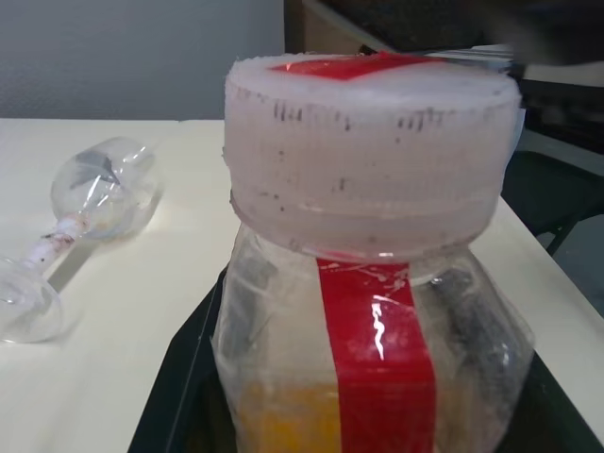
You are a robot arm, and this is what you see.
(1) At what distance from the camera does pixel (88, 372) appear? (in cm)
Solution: 20.5 cm
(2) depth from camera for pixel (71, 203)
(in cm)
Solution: 26.2 cm
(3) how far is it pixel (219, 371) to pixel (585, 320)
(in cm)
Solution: 26.8 cm
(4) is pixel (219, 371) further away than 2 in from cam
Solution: Yes
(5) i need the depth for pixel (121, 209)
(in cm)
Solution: 28.3 cm
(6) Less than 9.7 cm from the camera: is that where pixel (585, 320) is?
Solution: No
